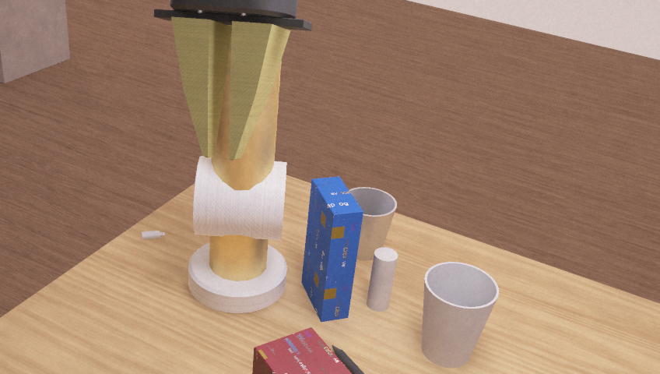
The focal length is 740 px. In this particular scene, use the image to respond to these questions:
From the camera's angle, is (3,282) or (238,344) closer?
(238,344)

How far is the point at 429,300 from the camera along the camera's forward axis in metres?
0.894

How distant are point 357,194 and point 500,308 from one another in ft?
0.878

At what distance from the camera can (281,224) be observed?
3.034 feet

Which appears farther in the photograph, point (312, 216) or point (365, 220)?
point (365, 220)

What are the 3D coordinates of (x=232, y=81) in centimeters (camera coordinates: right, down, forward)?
(-7.2, -7.8, 54.5)

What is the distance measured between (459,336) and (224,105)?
1.295 feet

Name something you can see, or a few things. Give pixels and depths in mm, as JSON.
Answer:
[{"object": "box", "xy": [331, 248], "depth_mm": 921}, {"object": "plug", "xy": [152, 234], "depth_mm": 1102}, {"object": "cup", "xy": [373, 224], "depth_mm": 1066}]

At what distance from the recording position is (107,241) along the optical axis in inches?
99.66

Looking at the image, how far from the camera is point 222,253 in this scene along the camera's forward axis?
965 millimetres

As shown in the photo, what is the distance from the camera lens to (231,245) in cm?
95.5

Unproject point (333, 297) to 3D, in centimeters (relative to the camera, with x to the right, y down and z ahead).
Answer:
(0.5, 14.4, 96.5)

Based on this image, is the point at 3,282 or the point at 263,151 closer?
the point at 263,151

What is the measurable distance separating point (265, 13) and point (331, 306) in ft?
1.733

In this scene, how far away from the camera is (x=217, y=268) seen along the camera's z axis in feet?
3.228

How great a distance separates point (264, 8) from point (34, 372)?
22.05 inches

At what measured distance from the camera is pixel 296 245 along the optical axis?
3.703 feet

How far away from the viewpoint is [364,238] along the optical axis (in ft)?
3.553
